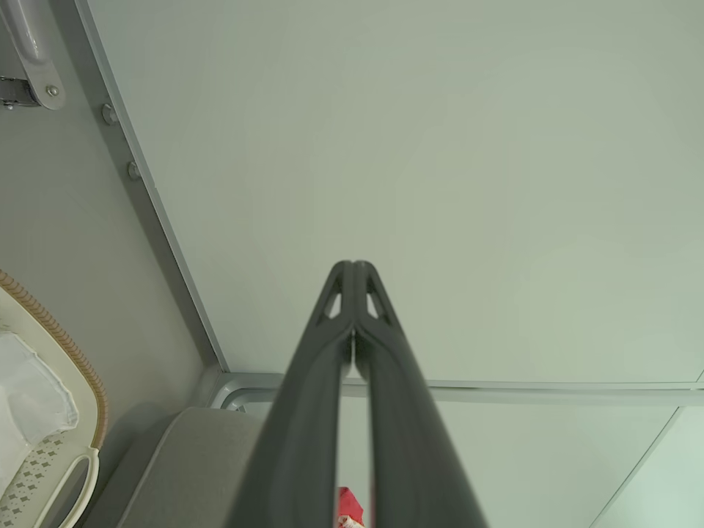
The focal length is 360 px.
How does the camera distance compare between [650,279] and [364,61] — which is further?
[650,279]

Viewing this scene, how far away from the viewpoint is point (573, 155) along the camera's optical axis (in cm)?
53.4

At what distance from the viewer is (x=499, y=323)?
745 millimetres

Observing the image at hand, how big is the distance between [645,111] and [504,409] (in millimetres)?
680

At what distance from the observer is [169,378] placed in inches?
31.66

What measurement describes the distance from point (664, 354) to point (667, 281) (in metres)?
0.210

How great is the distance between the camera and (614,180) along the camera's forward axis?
54.6cm

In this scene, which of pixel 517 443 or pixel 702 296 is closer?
pixel 702 296

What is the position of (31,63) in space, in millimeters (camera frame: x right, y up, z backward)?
(-395, 247, -406)

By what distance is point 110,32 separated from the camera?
1.628ft

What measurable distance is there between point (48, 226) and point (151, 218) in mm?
239

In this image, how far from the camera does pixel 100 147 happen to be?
60.7 centimetres

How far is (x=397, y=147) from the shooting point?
0.563 metres

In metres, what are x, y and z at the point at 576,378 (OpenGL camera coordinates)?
(0.503, -0.255, -0.815)

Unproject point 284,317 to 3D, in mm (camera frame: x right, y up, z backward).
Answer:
(-147, -117, -794)

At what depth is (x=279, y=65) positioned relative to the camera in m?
0.510

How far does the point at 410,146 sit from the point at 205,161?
344mm

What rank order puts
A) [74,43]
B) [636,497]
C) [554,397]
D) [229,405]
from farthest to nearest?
1. [636,497]
2. [229,405]
3. [554,397]
4. [74,43]

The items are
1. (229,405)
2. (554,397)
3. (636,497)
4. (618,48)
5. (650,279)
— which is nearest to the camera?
(618,48)

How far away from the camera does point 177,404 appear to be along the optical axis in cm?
83.1

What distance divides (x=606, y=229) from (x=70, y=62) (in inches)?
36.01

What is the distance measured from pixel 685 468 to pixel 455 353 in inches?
29.61

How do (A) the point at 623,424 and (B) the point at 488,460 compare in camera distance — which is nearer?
(A) the point at 623,424
